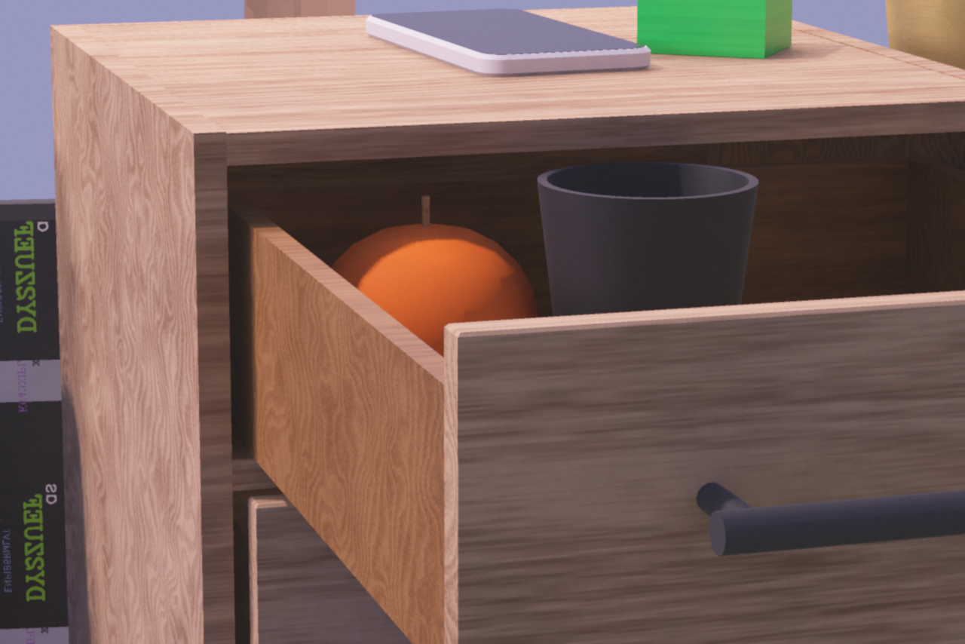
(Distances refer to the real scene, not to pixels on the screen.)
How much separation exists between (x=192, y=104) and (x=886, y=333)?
0.330m

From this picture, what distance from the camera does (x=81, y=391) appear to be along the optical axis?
3.891 ft

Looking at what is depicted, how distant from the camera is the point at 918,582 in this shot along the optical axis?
758 mm

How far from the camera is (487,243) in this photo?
960mm

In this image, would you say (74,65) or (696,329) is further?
(74,65)

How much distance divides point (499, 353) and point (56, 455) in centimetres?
75.7

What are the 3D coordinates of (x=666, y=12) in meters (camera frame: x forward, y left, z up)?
(1.119, -0.070, 0.118)

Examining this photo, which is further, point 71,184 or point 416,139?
point 71,184

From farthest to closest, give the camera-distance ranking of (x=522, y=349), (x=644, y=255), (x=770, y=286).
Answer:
(x=770, y=286) > (x=644, y=255) > (x=522, y=349)

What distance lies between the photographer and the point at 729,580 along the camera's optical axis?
742 mm

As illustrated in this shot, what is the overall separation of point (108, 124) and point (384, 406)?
1.080ft

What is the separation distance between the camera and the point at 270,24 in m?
1.217

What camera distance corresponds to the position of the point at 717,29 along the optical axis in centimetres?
111.3

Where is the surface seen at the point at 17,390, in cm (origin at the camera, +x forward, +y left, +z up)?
(142.6, 22.5, -3.3)

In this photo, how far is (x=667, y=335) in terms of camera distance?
2.373 feet

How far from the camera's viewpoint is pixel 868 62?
1.102 m

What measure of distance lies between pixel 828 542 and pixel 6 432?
2.580 ft
